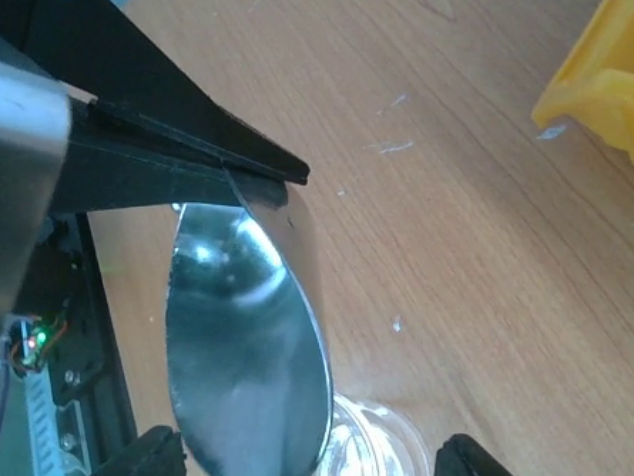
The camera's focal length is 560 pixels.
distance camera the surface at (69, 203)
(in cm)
About 12.2cm.

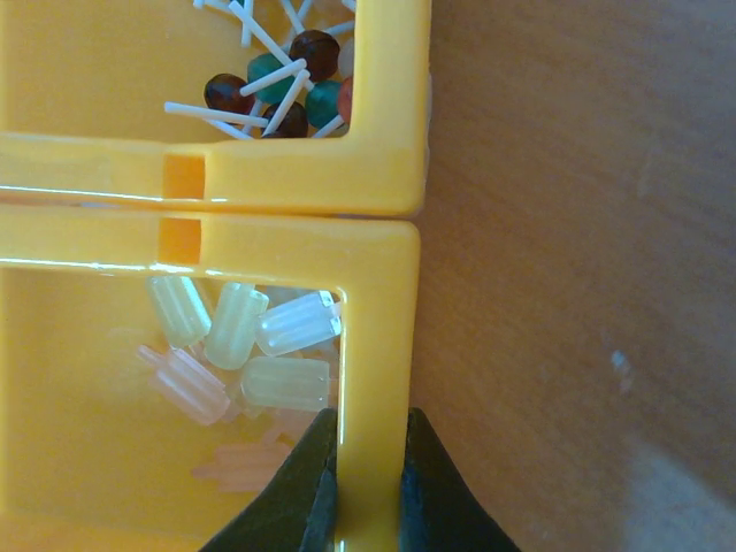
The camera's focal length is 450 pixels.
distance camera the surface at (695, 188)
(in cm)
About 8.6cm.

